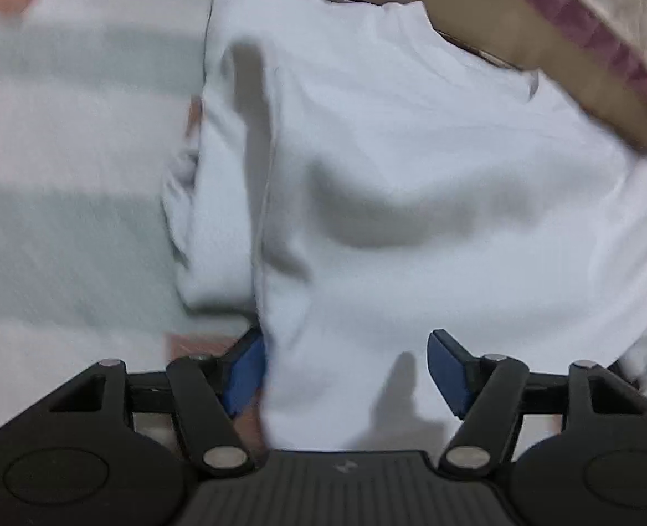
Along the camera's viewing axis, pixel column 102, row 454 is 5.8cm out.
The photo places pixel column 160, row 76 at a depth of 21.7cm.
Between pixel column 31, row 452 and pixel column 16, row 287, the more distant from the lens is pixel column 16, row 287.
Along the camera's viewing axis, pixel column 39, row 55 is 19.1cm out.
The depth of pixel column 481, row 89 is 32.0cm.
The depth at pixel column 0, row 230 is 14.5cm.
